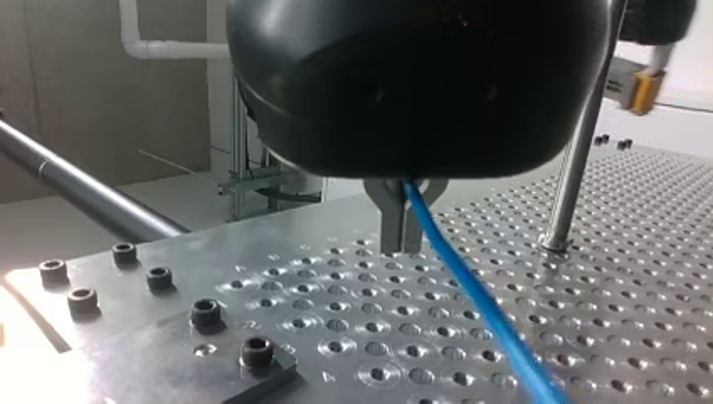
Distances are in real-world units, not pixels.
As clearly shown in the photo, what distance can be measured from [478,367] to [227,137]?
2.517m

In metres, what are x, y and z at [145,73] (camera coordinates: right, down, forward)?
(-0.977, -0.652, 2.312)

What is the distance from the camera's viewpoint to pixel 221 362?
0.532 feet

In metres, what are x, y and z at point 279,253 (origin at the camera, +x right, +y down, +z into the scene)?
(-0.041, 0.018, 0.254)

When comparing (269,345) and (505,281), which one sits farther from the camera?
(505,281)

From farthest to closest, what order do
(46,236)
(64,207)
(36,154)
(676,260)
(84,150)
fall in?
(84,150) → (64,207) → (46,236) → (36,154) → (676,260)

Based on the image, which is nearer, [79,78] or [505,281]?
[505,281]

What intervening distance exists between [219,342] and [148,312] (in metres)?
0.040

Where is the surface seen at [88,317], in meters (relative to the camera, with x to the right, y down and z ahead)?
(-0.099, 0.036, 0.186)

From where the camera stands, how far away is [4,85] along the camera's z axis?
190.1 cm

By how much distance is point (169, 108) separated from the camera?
2446 mm

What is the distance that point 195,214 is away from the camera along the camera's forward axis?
2.095 metres

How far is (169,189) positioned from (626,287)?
2353 mm

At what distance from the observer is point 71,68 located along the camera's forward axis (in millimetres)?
2070

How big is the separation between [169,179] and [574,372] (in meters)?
2.532

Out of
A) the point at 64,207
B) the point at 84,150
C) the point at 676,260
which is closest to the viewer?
the point at 676,260

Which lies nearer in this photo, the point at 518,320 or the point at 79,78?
the point at 518,320

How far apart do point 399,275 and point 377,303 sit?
0.103ft

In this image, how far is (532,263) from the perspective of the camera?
0.896 ft

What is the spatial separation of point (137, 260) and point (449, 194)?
228 millimetres

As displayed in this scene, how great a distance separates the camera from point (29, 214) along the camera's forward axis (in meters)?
1.949

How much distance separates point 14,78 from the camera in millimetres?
1920

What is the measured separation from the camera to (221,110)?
254.0cm
